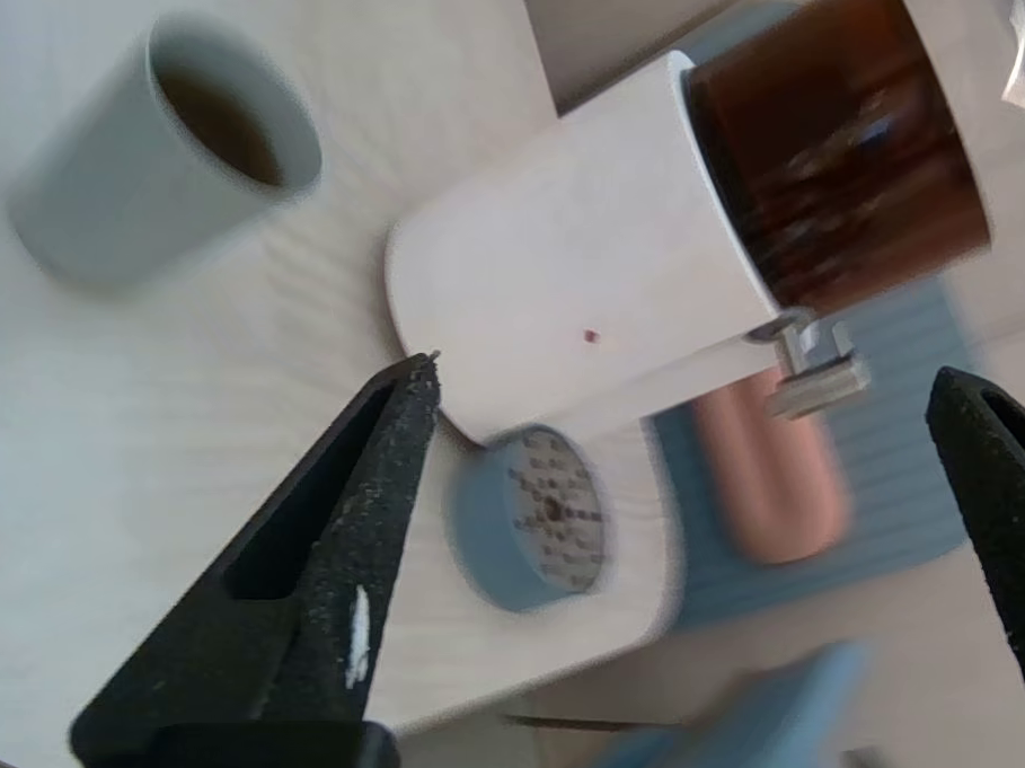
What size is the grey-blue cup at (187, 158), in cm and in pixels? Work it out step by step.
Physical span ≈ 13.0 cm
Edge pixels: (81, 281), (269, 65)
Apparent span = √((269 - 81)² + (281 - 65)²) = 286 px
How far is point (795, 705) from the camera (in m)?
1.012
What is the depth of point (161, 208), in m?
0.293
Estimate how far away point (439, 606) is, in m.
0.456
